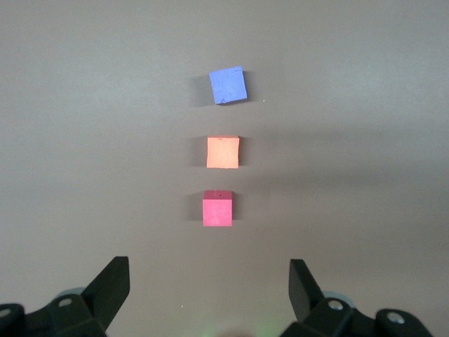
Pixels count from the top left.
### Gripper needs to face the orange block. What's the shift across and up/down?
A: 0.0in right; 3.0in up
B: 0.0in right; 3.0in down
A

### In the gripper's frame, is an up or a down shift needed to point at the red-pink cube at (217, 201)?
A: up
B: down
B

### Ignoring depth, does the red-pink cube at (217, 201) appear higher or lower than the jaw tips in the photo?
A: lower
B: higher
B

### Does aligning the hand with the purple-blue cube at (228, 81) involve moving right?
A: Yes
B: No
A

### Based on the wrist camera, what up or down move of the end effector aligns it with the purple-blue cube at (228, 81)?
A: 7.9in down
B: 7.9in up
B

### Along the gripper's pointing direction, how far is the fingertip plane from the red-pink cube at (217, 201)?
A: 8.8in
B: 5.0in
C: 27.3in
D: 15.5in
D

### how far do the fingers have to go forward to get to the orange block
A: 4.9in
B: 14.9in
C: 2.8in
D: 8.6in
B

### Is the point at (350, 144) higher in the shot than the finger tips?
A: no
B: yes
B

